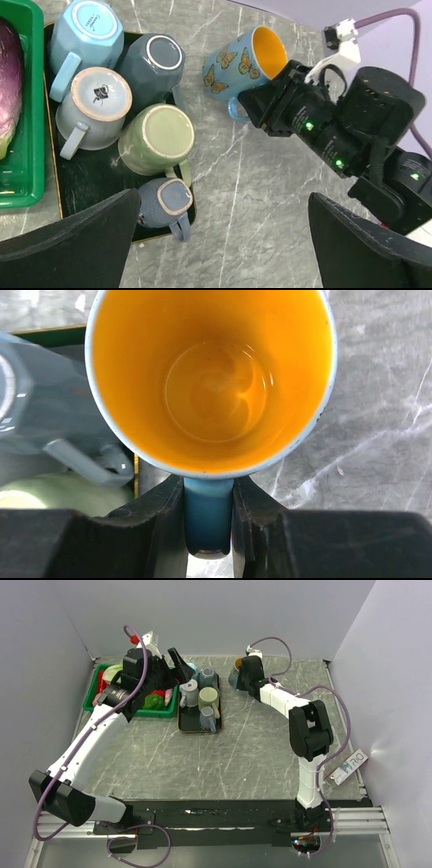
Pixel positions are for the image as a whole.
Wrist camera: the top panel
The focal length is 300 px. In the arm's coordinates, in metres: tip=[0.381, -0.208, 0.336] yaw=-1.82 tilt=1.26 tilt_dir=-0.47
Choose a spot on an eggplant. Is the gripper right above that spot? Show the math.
Eggplant: pixel (5, 75)
Where the gripper would land: (96, 232)
Offset right in the image ≈ -0.132 m
Offset up in the image ≈ 0.168 m
Image right, in the arm's axes = (cos(yaw), sin(yaw)) = (cos(-1.82), sin(-1.82)) = (-0.247, -0.969)
Image up, in the arm's axes = (-sin(yaw), cos(yaw)) = (0.969, -0.247)
Move = offset right × image right + offset up × image up = -0.132 × (-0.247, -0.969) + 0.168 × (0.969, -0.247) = (0.195, 0.086) m
Goal = tip + move = (0.381, -0.208) + (0.195, 0.086) = (0.576, -0.122) m
Distance to move = √(0.195² + 0.086²) = 0.213 m
Lined up (within 0.02 m)? 0.213 ≥ 0.02, so no
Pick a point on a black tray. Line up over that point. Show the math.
Black tray: pixel (90, 183)
Where the gripper would land: (96, 232)
Offset right in the image ≈ -0.019 m
Offset up in the image ≈ 0.065 m
Image right, in the arm's axes = (cos(yaw), sin(yaw)) = (cos(-1.82), sin(-1.82)) = (-0.247, -0.969)
Image up, in the arm's axes = (-sin(yaw), cos(yaw)) = (0.969, -0.247)
Move = offset right × image right + offset up × image up = -0.019 × (-0.247, -0.969) + 0.065 × (0.969, -0.247) = (0.068, 0.002) m
Goal = tip + move = (0.381, -0.208) + (0.068, 0.002) = (0.449, -0.206) m
Distance to move = √(0.068² + 0.002²) = 0.068 m
Lined up before moving (within 0.02 m)? 0.068 ≥ 0.02, so no
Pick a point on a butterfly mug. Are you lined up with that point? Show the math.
Butterfly mug: pixel (243, 63)
Where the gripper would land: (96, 232)
Offset right in the image ≈ 0.131 m
Offset up in the image ≈ 0.230 m
Image right, in the arm's axes = (cos(yaw), sin(yaw)) = (cos(-1.82), sin(-1.82)) = (-0.247, -0.969)
Image up, in the arm's axes = (-sin(yaw), cos(yaw)) = (0.969, -0.247)
Move = offset right × image right + offset up × image up = 0.131 × (-0.247, -0.969) + 0.230 × (0.969, -0.247) = (0.191, -0.184) m
Goal = tip + move = (0.381, -0.208) + (0.191, -0.184) = (0.572, -0.392) m
Distance to move = √(0.191² + (-0.184)²) = 0.265 m
Lined up (within 0.02 m)? 0.265 ≥ 0.02, so no
